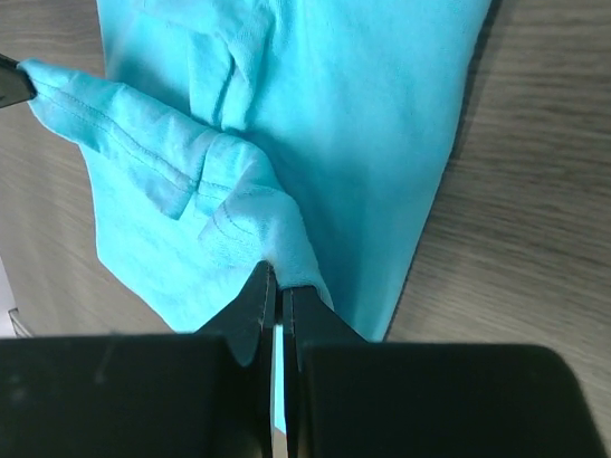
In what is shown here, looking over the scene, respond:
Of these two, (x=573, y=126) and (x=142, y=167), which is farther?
(x=142, y=167)

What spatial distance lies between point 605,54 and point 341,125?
7.4cm

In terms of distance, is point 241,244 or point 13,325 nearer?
point 241,244

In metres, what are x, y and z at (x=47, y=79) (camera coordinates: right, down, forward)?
(-0.126, -0.073, 0.207)

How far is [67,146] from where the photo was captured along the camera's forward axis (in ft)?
1.111

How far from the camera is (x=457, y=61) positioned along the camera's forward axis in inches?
4.77

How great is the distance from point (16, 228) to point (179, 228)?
42.4 centimetres

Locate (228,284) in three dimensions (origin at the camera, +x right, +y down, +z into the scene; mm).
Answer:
(-37, 26, 208)

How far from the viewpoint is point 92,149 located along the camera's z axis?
0.216 meters

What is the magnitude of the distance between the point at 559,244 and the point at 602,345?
0.032 metres

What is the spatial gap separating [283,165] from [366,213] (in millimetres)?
40

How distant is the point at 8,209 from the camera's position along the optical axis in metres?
0.523

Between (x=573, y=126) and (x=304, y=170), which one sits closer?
(x=573, y=126)

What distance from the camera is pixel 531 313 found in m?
0.140

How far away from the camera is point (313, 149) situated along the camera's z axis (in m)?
0.159

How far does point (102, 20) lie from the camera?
231mm

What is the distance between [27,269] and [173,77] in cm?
48.2

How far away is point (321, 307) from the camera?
0.103 meters

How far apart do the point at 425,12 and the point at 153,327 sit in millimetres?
302

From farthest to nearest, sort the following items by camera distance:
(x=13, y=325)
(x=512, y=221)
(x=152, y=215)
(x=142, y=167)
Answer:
(x=13, y=325) → (x=152, y=215) → (x=142, y=167) → (x=512, y=221)

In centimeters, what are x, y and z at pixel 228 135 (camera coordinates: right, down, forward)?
(-3.1, -3.8, 17.6)

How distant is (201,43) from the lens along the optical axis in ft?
0.547

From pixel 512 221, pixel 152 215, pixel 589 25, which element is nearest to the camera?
pixel 589 25
